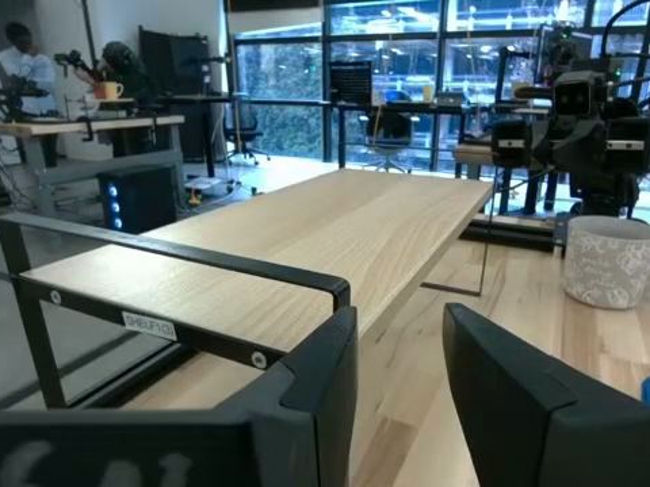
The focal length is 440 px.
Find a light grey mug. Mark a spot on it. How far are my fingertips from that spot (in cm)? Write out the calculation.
Where the fingertips would meet: pixel (398, 324), depth: about 11.0 cm
Light grey mug: pixel (616, 245), depth: about 49.1 cm
Forward = object depth - fingertip depth = 49.1 - 11.0 = 38.1 cm
Right of the fingertips: about 28.1 cm
Down from the fingertips: about -2.2 cm
Total distance = sqrt(forward^2 + right^2 + down^2) = sqrt(38.1^2 + 28.1^2 + (-2.2)^2) = 47.4 cm
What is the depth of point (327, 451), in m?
0.066
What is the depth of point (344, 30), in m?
4.392
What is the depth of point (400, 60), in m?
4.206
